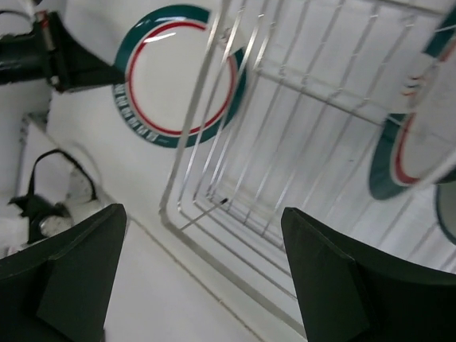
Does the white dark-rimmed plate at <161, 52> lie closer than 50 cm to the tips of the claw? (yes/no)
Yes.

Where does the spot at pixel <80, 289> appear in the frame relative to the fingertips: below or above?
Below.

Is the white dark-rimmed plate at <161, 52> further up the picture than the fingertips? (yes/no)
Yes.

